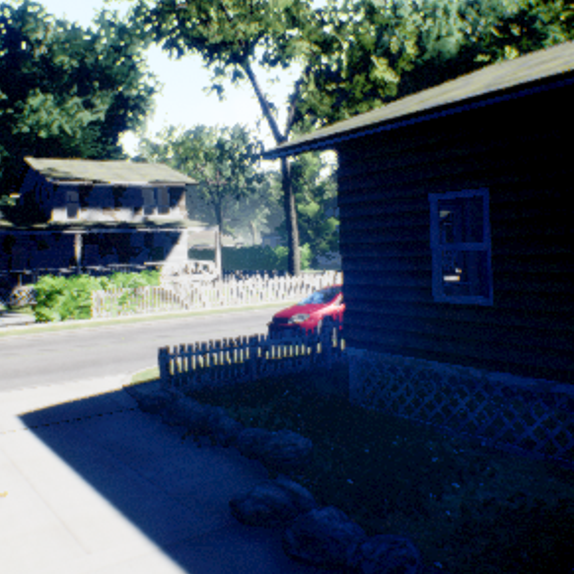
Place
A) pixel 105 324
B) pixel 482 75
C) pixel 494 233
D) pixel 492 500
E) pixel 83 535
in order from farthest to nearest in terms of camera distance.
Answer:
pixel 105 324 > pixel 482 75 > pixel 494 233 > pixel 492 500 > pixel 83 535

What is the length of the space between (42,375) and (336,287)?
8.64 meters

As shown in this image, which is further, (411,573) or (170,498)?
(170,498)

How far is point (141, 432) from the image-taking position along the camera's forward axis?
33.3 ft

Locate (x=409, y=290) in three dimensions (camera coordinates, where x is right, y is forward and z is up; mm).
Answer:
(1878, 9889, -29)

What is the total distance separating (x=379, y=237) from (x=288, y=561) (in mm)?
5673

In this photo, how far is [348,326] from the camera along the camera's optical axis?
1112 centimetres

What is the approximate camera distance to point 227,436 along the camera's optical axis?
365 inches

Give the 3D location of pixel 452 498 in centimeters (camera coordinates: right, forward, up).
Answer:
(184, 731, -233)

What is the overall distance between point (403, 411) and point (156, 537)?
501 cm

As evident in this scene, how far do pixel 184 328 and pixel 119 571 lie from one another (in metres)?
17.6

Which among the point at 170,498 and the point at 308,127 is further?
the point at 308,127

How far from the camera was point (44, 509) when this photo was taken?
7246 millimetres

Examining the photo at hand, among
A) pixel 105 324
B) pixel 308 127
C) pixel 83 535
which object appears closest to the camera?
pixel 83 535

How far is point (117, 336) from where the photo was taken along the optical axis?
71.3 ft

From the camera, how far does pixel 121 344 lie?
19.8m

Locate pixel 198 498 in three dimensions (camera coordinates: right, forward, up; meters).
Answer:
(-1.04, 7.47, -2.43)

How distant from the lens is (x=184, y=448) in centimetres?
929

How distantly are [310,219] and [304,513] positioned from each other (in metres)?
67.3

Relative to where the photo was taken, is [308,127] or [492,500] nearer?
[492,500]

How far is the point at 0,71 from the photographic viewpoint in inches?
2472

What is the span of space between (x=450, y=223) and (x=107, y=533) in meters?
60.5

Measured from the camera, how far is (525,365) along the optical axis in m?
8.35
